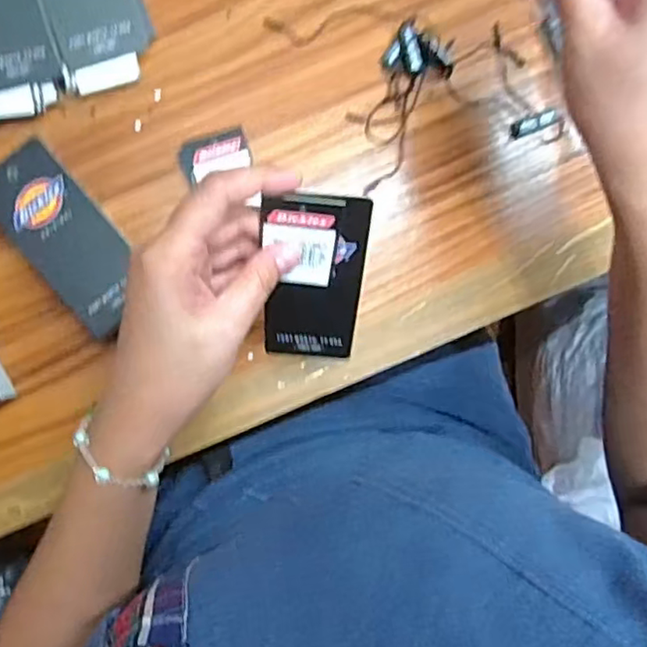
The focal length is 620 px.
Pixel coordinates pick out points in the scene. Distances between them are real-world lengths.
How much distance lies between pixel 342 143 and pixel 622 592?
29.5cm

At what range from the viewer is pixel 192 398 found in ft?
0.908

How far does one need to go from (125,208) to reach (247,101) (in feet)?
0.328

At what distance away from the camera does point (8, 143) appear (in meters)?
0.376

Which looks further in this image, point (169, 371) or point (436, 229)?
point (436, 229)

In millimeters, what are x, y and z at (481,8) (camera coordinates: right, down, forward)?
(96, -192, 417)

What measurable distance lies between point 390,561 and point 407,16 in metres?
0.328

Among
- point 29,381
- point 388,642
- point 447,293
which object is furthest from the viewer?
point 447,293

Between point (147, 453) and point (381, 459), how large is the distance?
5.55 inches

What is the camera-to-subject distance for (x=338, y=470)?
1.180 ft

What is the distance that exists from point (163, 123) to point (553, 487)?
0.608m

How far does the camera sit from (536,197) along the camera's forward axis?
1.406 ft

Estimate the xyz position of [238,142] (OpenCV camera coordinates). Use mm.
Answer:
(-53, -108, 390)

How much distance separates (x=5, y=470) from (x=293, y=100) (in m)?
0.292

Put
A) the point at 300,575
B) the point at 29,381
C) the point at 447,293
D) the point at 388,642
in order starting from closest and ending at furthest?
the point at 388,642 → the point at 300,575 → the point at 29,381 → the point at 447,293

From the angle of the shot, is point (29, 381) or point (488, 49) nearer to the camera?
point (29, 381)

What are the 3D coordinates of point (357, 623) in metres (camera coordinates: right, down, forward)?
(0.014, 0.119, 0.234)

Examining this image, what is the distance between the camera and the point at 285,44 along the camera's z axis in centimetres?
40.2

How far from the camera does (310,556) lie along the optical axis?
0.884ft

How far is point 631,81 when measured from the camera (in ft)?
0.900

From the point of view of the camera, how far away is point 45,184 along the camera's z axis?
1.157 feet

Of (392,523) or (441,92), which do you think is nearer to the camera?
(392,523)

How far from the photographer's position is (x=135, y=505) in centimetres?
30.7
